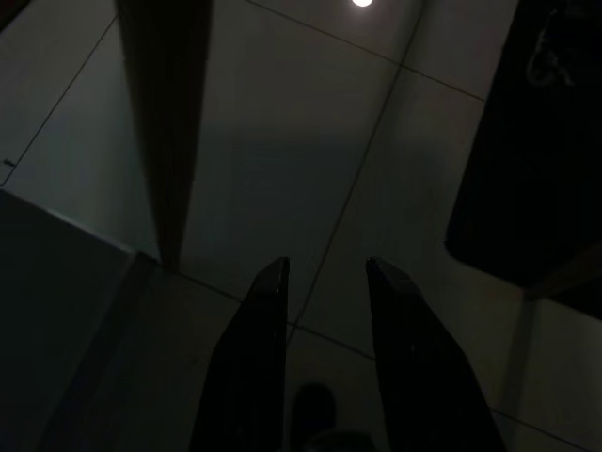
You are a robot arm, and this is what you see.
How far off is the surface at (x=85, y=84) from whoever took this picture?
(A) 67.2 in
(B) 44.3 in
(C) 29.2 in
C

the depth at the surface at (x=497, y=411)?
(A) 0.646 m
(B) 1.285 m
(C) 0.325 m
A

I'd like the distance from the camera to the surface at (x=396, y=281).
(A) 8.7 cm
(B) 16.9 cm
A

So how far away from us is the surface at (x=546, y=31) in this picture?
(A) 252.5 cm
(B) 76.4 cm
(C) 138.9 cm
B

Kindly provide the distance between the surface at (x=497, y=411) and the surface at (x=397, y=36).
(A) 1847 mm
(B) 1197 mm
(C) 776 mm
C

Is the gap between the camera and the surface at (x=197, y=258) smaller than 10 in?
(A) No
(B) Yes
A

